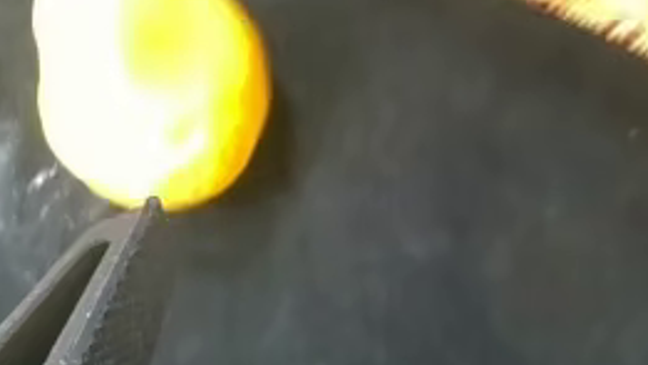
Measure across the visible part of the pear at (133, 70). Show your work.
Actual size ≈ 6.9 cm
Edges: (38, 70), (269, 70)
Apparent size = 269 - 38 = 231 px
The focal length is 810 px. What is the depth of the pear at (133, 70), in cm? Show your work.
Depth = focal length * actual size / apparent size = 810 * 6.9 / 231 = 24.2 cm
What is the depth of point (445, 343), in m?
0.262
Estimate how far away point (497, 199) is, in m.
0.265
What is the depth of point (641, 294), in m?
0.252
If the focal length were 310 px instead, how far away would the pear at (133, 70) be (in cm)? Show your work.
Depth = focal length * actual size / apparent size = 310 * 6.9 / 231 = 9.3 cm
